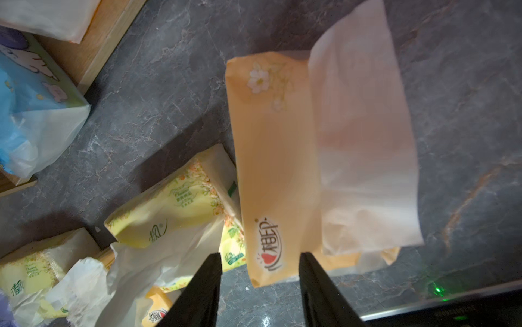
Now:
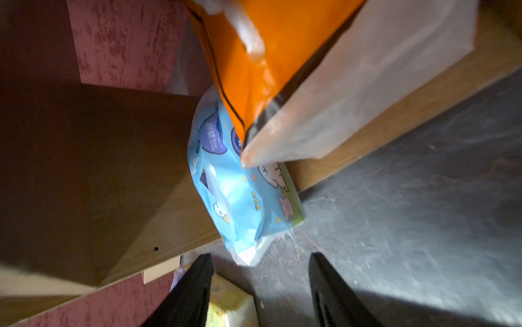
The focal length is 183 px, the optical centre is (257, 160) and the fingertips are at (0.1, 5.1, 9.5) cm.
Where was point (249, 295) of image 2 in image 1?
[79, 228]
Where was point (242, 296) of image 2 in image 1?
[69, 233]
